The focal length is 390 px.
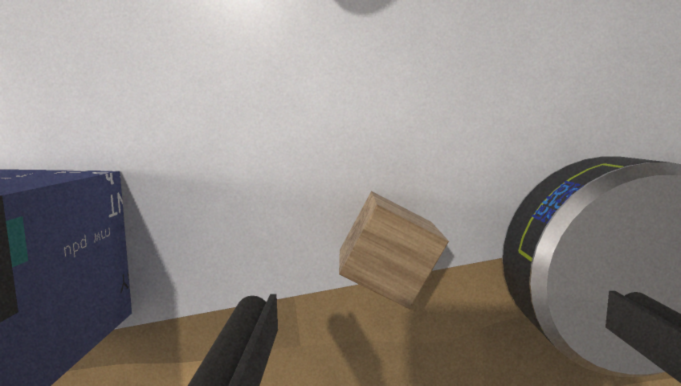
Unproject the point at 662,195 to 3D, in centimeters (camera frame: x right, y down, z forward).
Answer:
(11.3, 0.1, 13.7)

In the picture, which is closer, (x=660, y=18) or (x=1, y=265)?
(x=1, y=265)

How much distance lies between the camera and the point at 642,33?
0.527 ft

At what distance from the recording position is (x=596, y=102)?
0.543ft

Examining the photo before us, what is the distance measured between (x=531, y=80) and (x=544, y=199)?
51 millimetres

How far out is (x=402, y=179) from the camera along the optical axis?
0.17 meters

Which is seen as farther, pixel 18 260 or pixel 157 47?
pixel 157 47

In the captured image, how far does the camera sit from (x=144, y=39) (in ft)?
0.53

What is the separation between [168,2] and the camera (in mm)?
160

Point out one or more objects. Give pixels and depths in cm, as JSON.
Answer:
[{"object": "can", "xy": [595, 253], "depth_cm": 14.1}, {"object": "cube", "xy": [390, 250], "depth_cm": 14.6}]

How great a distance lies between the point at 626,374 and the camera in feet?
0.49

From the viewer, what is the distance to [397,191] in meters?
0.17

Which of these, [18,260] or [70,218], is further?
[70,218]

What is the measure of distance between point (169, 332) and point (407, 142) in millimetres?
143

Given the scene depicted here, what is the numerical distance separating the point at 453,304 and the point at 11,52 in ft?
0.73

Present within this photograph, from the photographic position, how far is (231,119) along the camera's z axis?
16.8 centimetres

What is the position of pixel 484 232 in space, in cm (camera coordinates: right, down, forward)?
(6.5, 1.8, 17.6)

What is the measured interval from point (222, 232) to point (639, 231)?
0.541ft
